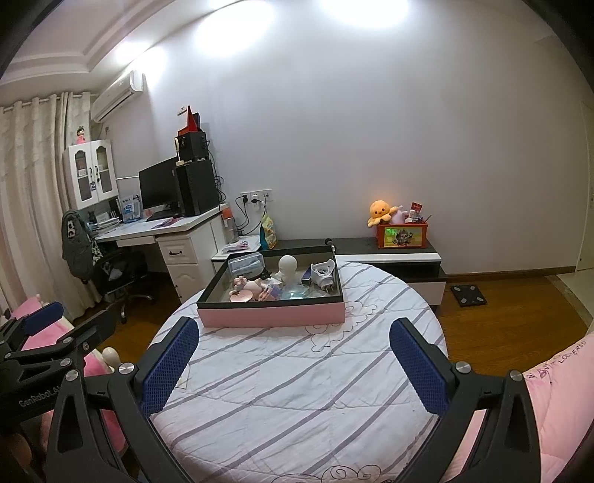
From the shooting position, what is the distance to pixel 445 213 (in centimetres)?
135.5

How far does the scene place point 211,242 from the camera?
1.492 metres

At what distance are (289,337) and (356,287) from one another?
19.6cm

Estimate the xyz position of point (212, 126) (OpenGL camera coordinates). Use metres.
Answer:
(-0.609, 0.978, -1.485)

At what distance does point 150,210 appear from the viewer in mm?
1884

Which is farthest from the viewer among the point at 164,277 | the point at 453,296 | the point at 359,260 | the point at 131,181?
the point at 164,277

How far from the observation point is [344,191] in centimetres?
148.6

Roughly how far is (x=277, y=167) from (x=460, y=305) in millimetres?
1631

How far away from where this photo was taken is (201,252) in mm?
1392

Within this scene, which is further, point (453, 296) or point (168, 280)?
point (168, 280)

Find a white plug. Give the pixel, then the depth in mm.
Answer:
(322, 273), 517 mm

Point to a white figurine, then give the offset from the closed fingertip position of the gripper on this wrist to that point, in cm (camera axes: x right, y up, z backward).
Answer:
[287, 268], offset (-1.1, 0.7, -37.7)

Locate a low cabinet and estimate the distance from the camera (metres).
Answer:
(393, 256), 1.252 metres

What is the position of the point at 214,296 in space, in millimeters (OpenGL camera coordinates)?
(-173, -94, -486)

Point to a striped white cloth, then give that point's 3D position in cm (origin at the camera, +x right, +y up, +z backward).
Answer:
[297, 389], at (0.7, -18.6, -27.6)

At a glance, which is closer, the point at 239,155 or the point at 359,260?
the point at 359,260

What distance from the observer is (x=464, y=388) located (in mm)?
51

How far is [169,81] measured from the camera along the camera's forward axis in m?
1.371

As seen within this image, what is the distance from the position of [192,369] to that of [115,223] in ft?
7.837

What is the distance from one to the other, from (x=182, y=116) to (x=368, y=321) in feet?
5.411

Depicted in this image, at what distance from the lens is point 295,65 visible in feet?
3.892
